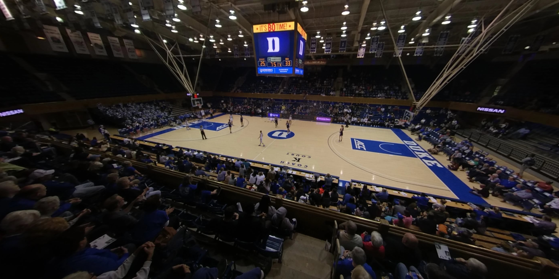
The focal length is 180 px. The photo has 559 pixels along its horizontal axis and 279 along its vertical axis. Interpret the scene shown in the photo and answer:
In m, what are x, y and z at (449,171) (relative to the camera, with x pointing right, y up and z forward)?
(11.96, -2.28, 12.12)

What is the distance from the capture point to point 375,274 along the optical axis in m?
3.07

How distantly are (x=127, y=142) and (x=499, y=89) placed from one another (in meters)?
38.1

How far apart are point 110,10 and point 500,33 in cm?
2650

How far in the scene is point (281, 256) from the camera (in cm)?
381

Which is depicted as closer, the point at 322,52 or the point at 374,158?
the point at 374,158

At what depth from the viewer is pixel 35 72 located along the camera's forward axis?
20.1 m

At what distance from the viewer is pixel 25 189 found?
367 cm

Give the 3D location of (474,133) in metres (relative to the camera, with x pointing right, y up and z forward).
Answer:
(20.12, 0.60, 17.77)

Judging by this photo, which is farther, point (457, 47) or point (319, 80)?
point (319, 80)

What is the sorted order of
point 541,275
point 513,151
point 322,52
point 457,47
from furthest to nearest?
point 322,52 → point 457,47 → point 513,151 → point 541,275

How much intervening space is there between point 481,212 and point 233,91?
36.2 meters

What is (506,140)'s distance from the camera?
1529 cm

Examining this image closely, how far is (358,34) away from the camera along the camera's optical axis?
18613 mm

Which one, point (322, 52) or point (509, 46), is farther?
point (322, 52)

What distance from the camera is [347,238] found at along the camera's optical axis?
11.7ft

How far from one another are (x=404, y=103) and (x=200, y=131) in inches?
1076

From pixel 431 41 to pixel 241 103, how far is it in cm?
2926

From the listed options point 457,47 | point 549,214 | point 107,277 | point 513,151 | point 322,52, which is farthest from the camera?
point 322,52

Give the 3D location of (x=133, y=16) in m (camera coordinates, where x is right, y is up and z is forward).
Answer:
(-9.26, 7.87, 12.05)

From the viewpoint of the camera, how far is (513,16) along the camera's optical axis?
11778 millimetres

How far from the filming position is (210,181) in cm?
574

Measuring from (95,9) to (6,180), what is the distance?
1781 centimetres
